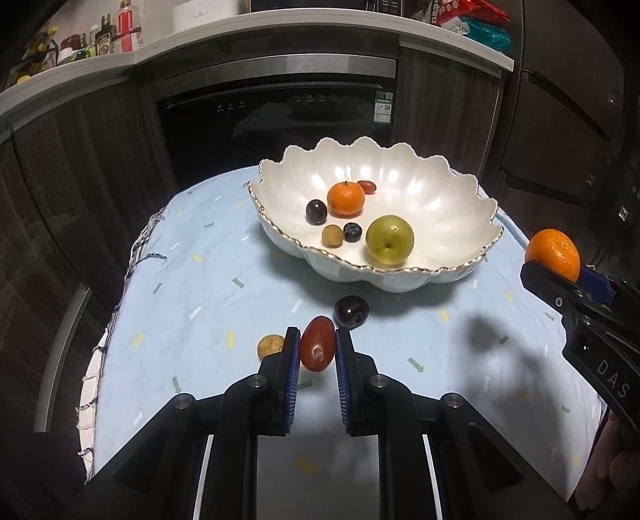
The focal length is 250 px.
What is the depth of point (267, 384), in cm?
7.3
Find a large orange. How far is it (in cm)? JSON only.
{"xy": [345, 197], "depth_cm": 27.8}
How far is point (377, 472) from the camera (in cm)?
11.9
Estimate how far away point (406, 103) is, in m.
0.462
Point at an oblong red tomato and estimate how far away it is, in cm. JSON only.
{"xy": [319, 336], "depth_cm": 11.3}
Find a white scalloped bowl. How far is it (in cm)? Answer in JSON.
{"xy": [450, 219], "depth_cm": 27.7}
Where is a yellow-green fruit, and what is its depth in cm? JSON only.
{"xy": [390, 235], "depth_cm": 21.3}
